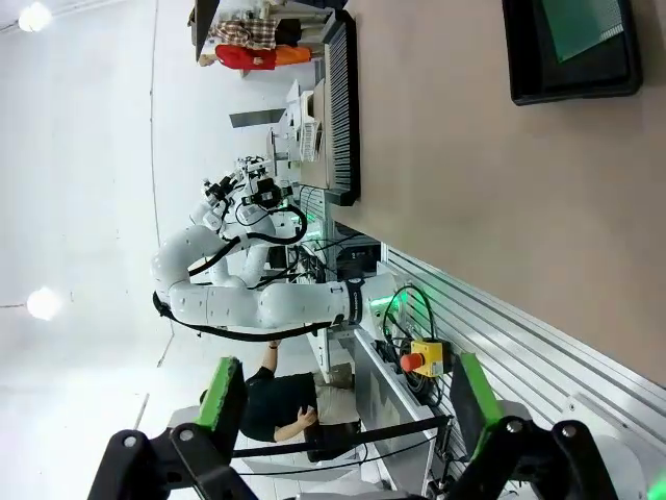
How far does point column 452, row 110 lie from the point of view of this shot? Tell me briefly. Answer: Looks like 44.9 cm.
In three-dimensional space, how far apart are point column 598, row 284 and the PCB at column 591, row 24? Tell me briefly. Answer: 20.8 cm
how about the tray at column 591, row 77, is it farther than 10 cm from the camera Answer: yep
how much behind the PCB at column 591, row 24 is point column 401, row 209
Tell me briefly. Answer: It's 45.6 cm farther away.
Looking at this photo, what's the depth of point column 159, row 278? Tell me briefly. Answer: It's roughly 98.5 cm from the lens.
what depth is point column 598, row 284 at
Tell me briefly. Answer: 25.2 cm from the camera.
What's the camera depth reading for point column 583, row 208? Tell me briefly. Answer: Close to 26.3 cm.
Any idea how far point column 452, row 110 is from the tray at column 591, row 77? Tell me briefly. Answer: 24.6 cm or so.
